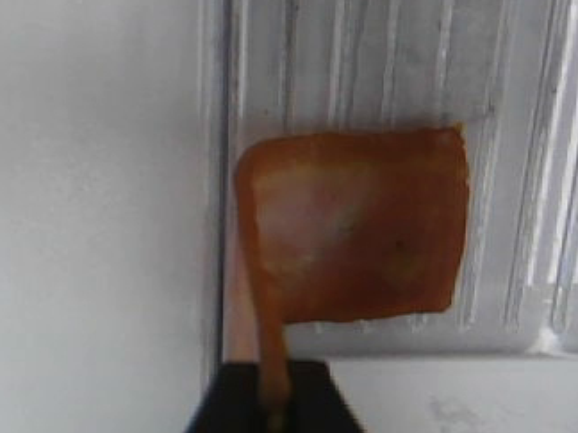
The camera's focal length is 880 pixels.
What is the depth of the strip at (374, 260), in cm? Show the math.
True size ≈ 4.8 cm
Edge pixels: (245, 278), (464, 249)
Size in the image = √((464 − 245)² + (278 − 249)²) = 221 px
Depth = focal length × true size ÷ size in the image = 880 × 4.8 ÷ 221 = 19.1 cm
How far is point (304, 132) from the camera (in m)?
0.183
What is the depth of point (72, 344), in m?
0.195
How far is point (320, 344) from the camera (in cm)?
20.1
